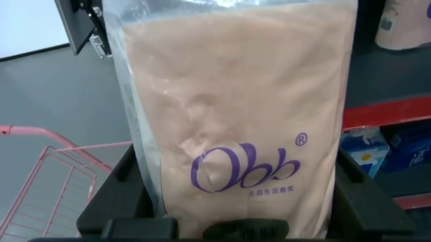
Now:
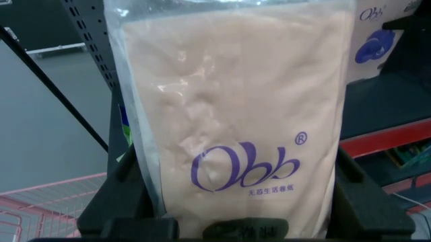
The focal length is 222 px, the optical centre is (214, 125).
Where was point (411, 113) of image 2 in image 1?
out of view
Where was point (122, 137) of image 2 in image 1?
hidden
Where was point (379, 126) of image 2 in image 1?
out of view
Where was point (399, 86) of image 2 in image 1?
out of view
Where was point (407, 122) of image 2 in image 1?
out of view
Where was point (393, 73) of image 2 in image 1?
out of view
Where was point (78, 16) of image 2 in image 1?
out of view
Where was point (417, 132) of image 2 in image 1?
out of view
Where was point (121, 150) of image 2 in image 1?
hidden
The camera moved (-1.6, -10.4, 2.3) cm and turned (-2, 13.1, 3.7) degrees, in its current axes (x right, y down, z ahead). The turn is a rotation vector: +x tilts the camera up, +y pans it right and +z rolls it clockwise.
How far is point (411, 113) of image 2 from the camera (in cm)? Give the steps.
Same point in image 1: out of view, so can't triangulate
Depth by eye: about 42.1 cm
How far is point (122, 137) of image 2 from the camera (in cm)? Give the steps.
Same point in image 1: hidden, so can't triangulate
Depth by eye: about 42.2 cm
